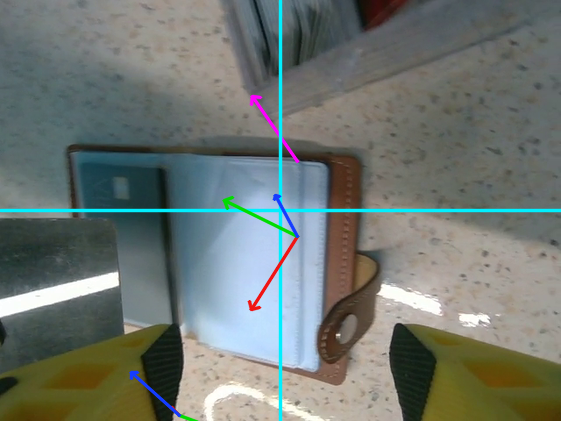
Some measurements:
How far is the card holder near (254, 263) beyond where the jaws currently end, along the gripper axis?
6.0 cm.
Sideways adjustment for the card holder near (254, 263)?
1.4 cm to the left.
